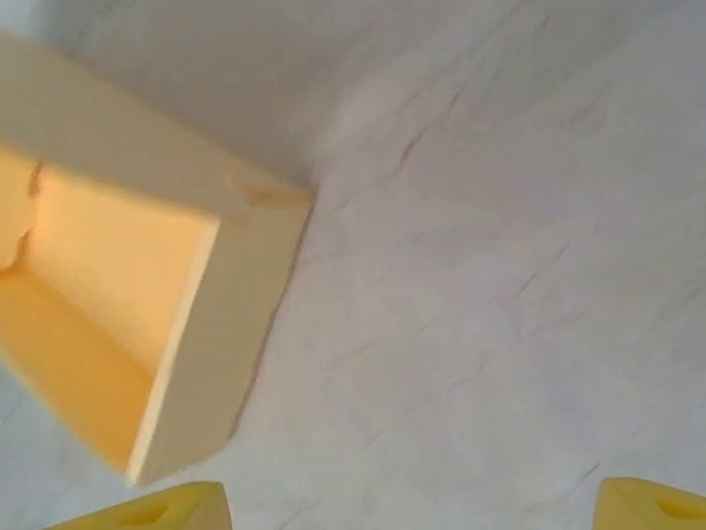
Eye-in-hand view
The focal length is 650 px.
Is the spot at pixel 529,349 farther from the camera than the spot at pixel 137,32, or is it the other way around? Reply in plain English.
The spot at pixel 137,32 is further away.
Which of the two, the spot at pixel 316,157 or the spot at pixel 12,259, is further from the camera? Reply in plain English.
It's the spot at pixel 12,259.
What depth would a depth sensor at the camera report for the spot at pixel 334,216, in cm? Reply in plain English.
Approximately 20.5cm.
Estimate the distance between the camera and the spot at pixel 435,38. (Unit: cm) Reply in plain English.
The camera is 17.9cm from the spot at pixel 435,38.
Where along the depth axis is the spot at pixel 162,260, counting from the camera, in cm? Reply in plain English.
25.3cm, roughly.
